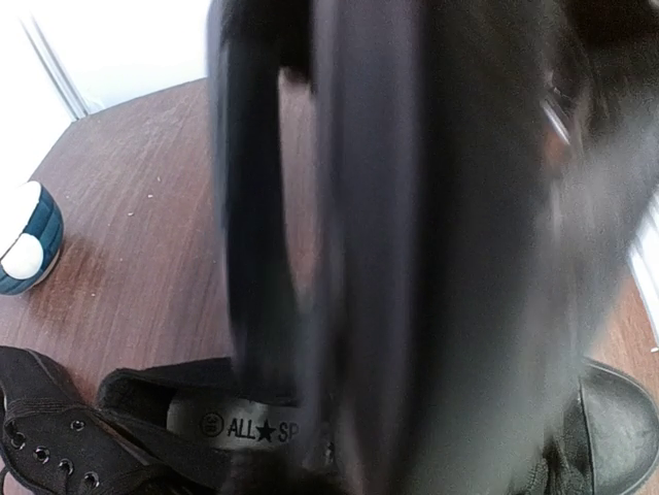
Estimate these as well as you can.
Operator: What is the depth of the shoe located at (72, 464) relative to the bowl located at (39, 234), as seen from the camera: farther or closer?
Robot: Closer.
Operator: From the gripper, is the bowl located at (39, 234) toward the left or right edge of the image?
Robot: Left.
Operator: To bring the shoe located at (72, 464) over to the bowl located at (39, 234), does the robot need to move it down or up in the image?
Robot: Up.
